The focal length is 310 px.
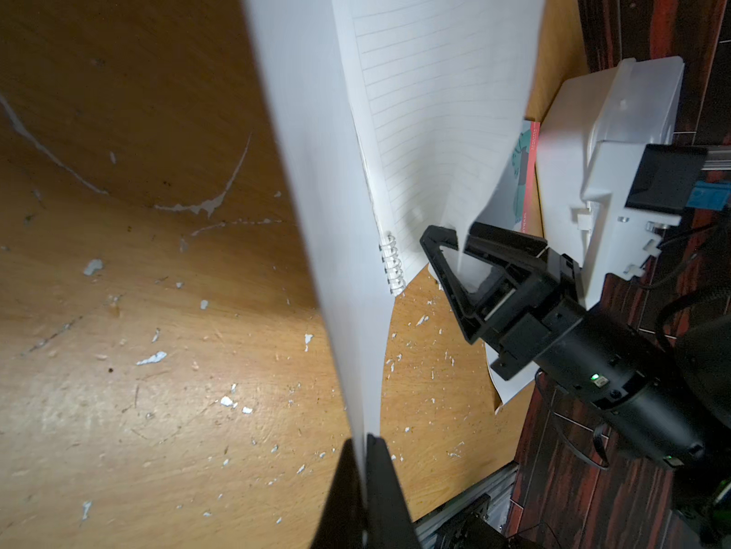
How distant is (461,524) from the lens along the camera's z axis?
0.51 metres

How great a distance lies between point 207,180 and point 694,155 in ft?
0.74

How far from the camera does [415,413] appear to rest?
0.34m

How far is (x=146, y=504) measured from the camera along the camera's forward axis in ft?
0.50

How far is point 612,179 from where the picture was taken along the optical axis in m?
0.16

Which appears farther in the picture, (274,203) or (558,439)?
(558,439)

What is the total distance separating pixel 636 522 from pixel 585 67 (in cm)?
77.6

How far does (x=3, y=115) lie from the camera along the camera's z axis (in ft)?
0.32

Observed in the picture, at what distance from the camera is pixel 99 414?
131 mm

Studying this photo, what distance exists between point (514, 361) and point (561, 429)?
678 mm

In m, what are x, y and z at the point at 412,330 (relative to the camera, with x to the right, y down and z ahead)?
(0.046, 0.052, 0.305)

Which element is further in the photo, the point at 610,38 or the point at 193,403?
the point at 610,38

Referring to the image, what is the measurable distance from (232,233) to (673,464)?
0.27 meters

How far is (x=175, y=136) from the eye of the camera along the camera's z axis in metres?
0.13

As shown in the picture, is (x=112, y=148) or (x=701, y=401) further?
(x=701, y=401)

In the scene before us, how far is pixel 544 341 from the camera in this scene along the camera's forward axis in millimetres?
175

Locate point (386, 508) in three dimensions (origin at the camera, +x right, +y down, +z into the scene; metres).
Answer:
(0.004, 0.047, 0.065)
